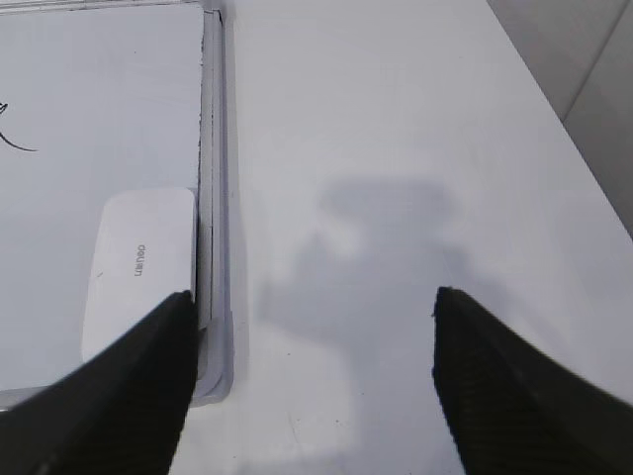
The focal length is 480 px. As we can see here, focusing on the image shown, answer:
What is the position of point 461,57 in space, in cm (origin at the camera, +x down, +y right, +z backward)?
(-16.4, 14.5, -49.7)

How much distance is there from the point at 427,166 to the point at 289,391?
0.707ft

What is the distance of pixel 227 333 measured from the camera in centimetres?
31.4

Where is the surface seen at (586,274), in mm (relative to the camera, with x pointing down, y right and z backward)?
(39, 190, -348)

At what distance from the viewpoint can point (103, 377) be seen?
0.262ft

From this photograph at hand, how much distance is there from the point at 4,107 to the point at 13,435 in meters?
0.466

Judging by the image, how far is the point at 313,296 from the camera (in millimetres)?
336

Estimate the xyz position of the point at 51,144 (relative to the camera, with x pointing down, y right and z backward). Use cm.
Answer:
(-6.3, -22.4, -41.1)

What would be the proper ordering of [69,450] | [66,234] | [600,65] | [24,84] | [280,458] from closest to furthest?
[69,450]
[280,458]
[66,234]
[24,84]
[600,65]

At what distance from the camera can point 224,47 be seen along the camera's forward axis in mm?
503

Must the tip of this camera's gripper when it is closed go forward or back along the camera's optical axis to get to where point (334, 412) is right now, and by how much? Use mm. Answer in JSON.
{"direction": "forward", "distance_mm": 170}

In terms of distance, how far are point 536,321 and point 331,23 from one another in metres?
0.373

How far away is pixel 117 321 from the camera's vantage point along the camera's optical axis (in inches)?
11.05

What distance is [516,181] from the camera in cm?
39.9

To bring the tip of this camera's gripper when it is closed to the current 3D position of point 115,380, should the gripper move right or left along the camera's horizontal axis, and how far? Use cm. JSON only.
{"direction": "left", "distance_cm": 3.2}

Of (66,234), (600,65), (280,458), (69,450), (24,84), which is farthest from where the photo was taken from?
(600,65)

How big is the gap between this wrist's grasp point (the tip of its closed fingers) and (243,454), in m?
0.194

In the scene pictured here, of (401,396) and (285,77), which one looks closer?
(401,396)

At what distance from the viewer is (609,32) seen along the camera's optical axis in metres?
0.700

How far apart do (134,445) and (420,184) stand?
1.121 ft

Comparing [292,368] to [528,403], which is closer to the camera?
[528,403]

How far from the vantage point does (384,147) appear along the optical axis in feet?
1.381

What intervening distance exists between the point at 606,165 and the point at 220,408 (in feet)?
2.392

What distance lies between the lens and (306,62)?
1.611 ft

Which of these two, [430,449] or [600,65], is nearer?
[430,449]

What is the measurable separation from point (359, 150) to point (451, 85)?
0.420ft

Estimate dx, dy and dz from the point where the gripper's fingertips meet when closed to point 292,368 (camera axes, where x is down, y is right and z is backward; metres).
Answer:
(0.068, -0.015, -0.185)
